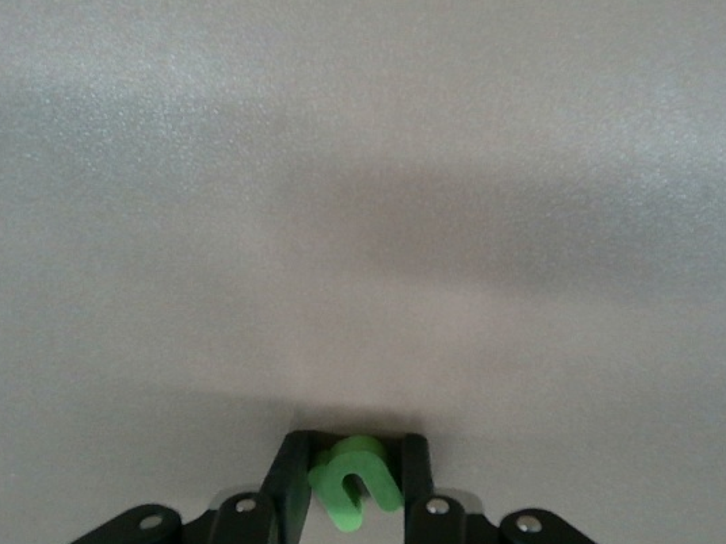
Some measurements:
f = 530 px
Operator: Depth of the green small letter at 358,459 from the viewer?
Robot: about 5.7 inches
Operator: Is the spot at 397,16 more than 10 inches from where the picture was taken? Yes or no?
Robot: no
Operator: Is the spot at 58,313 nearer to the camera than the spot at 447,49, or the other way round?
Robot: the spot at 447,49
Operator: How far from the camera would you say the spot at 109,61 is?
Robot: about 5.4 inches
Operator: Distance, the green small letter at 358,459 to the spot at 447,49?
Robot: about 4.4 inches
